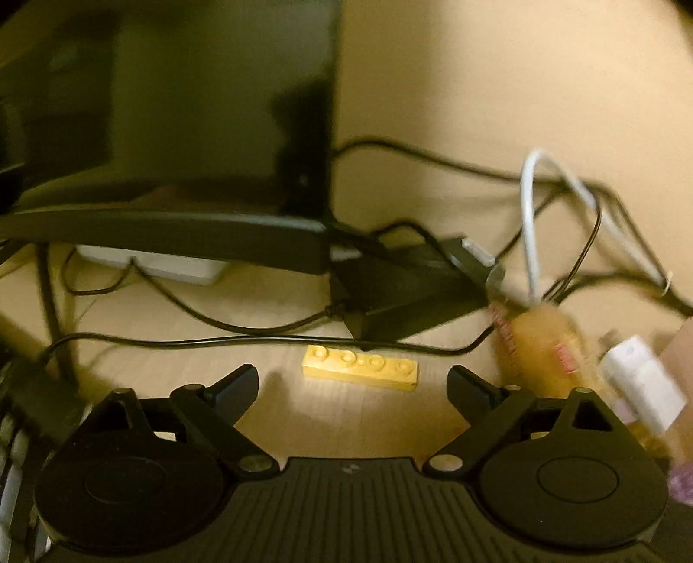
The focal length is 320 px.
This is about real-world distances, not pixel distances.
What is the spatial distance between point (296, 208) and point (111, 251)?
0.237 meters

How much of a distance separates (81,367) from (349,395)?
17.3 cm

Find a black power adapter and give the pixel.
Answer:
(407, 290)

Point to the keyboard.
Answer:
[13, 433]

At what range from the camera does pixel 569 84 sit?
0.472 ft

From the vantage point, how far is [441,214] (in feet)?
0.747

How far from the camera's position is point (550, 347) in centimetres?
13.7

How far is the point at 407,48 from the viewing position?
0.160m

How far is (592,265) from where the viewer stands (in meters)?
0.222

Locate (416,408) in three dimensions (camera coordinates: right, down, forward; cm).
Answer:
(3.9, 5.9, 15.2)

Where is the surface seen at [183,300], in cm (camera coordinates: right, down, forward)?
(-10.9, 0.6, 20.4)

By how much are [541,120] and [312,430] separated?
24.0 centimetres

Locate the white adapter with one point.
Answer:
(645, 385)

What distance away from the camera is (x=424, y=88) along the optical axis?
0.576 ft

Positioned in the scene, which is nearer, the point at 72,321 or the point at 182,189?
the point at 182,189

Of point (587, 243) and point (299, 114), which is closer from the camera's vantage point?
point (299, 114)

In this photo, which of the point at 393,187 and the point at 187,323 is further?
the point at 393,187

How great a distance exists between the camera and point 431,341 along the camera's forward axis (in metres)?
0.184

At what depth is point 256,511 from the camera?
42 millimetres

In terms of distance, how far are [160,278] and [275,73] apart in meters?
0.201
